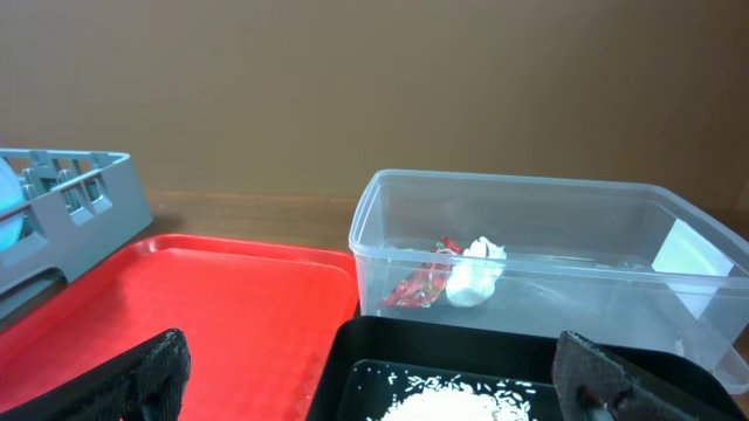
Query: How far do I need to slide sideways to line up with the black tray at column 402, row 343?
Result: About 0.025 metres right.
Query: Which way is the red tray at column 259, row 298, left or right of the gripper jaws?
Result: Left.
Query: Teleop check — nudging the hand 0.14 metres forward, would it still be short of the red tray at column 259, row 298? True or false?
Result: true
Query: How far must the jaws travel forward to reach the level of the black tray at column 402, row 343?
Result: It's 0.171 metres.
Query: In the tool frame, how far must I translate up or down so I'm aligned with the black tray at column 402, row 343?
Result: Go 0.163 metres down.
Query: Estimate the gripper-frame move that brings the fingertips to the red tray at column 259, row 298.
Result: It's 0.119 metres left, 0.179 metres down and 0.250 metres forward.
